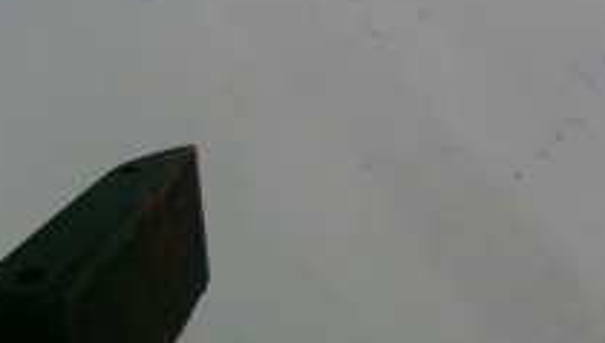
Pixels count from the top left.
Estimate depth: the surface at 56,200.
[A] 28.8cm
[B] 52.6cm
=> A
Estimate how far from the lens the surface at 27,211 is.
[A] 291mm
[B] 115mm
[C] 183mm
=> A
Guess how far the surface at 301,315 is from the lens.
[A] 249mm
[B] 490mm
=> A
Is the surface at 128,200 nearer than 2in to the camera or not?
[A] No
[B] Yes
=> A
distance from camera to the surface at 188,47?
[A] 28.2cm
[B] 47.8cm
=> A
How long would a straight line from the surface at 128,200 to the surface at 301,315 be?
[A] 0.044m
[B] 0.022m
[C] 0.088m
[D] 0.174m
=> D
